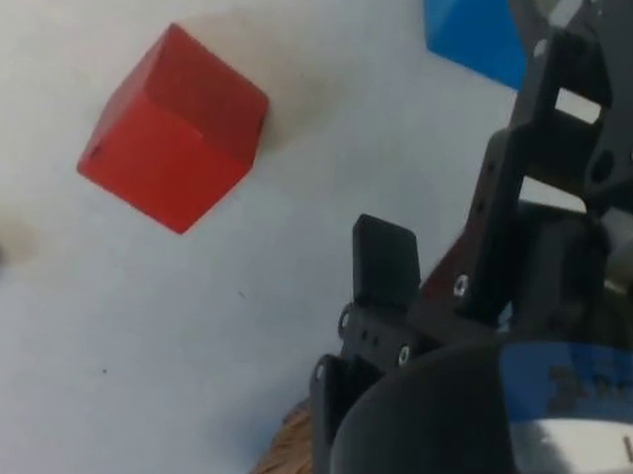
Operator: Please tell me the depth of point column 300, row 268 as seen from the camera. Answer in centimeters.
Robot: Estimated at 41.0 centimeters.
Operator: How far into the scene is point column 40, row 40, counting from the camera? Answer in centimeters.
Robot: Depth: 33.3 centimeters.
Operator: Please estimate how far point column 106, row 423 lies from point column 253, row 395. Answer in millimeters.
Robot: Around 103 millimeters.
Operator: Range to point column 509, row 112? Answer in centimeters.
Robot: Its depth is about 33.3 centimeters.
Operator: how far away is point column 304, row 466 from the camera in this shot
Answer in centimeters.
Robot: Looks like 41.4 centimeters.
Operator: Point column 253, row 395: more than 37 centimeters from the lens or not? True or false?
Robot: true
